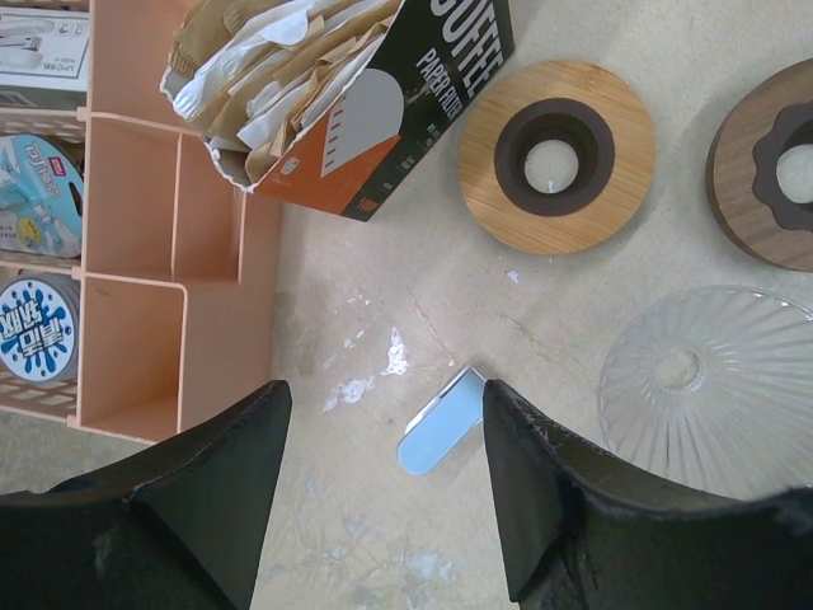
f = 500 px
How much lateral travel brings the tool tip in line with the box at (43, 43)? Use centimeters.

21.1 cm left

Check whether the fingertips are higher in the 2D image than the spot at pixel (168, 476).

yes

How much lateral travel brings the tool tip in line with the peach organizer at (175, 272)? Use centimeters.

12.1 cm left

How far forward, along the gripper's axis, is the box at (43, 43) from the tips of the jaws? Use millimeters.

234 mm

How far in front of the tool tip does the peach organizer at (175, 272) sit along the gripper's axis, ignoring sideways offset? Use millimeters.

116 mm

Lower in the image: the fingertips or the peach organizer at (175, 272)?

the fingertips

